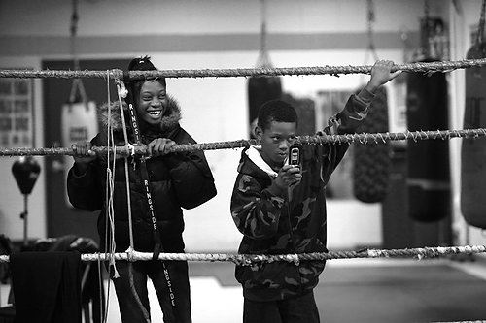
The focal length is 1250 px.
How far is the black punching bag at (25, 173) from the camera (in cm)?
777.2
